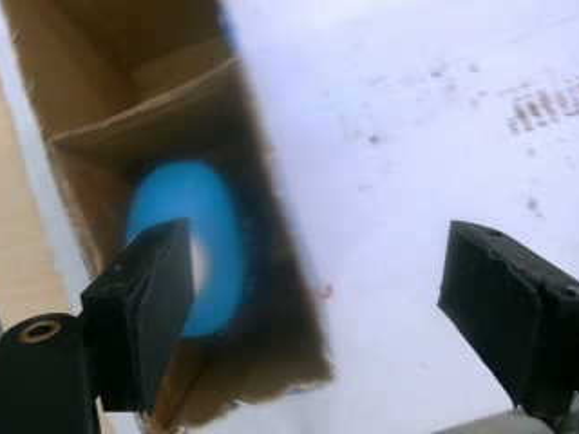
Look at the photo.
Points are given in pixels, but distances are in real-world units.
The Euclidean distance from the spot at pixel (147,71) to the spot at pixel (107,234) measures 19.7 cm.
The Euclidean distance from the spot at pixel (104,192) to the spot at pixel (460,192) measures 27.6 cm.
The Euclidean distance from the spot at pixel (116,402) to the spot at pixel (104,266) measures 13.3 cm.
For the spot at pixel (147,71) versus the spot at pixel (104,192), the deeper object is the spot at pixel (147,71).
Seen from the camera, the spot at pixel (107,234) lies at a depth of 20.2 cm.
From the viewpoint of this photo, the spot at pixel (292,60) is 33.9 cm away.
